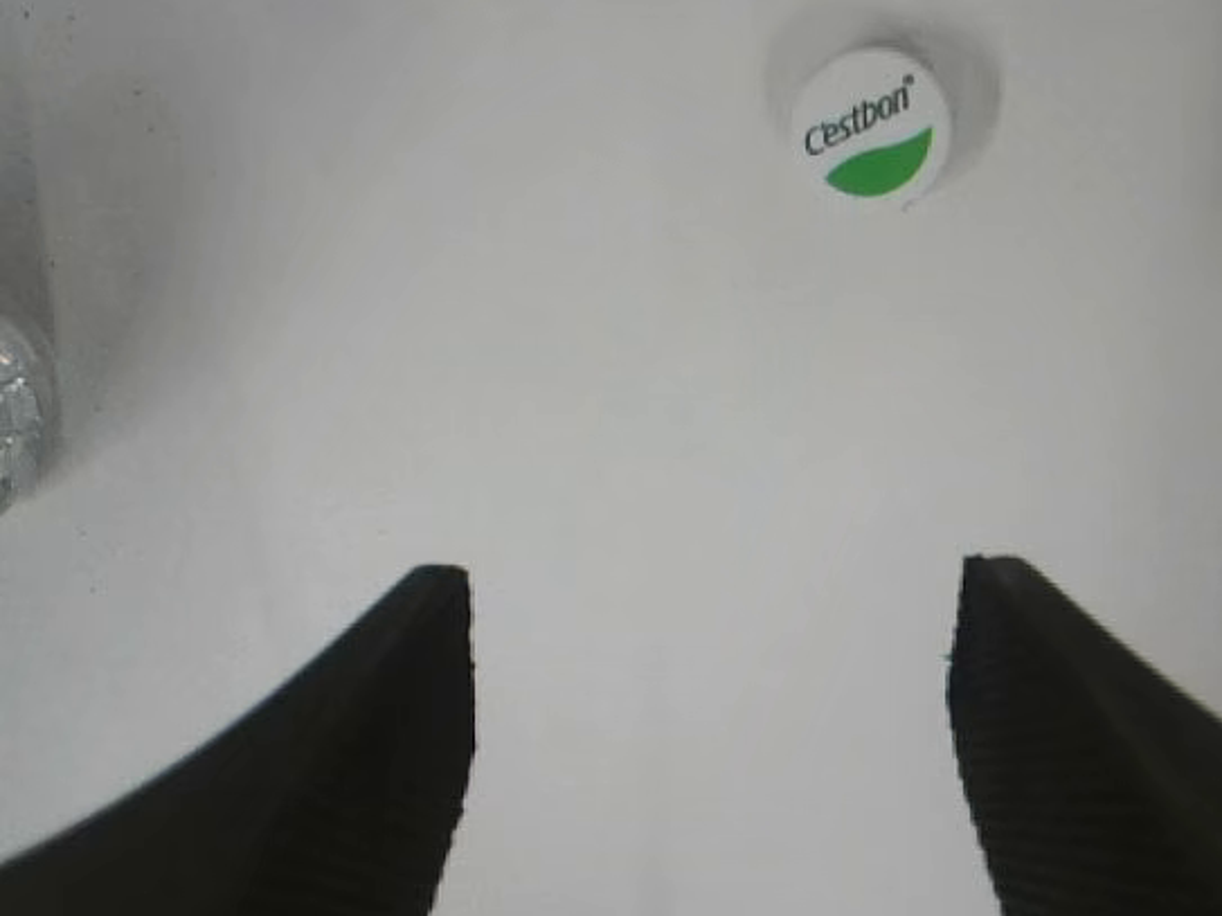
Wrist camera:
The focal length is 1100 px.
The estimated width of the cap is 3.0 cm.
